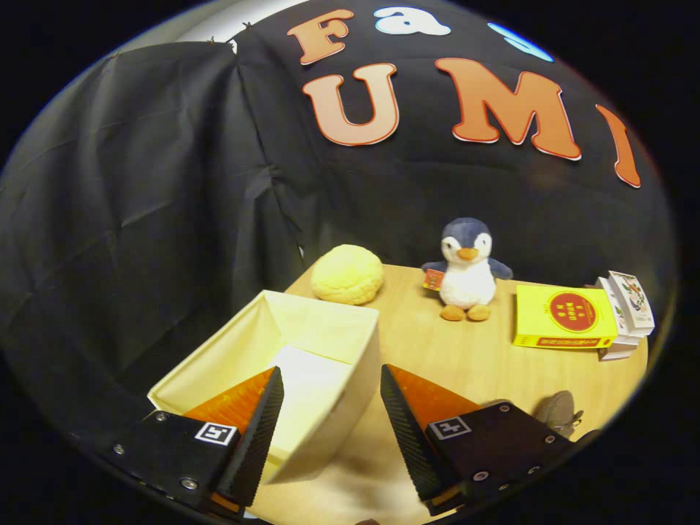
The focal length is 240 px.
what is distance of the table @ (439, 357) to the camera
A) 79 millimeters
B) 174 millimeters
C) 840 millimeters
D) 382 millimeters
D)
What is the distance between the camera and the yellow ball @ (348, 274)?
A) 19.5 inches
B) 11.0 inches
A)
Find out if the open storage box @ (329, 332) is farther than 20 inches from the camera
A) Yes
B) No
B)
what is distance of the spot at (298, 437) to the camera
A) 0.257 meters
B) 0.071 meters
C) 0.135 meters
A)
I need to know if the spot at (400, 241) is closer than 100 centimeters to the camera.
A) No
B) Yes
B)
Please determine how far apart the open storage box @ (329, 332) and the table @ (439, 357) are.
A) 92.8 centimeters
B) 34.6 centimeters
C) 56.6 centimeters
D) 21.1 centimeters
D)
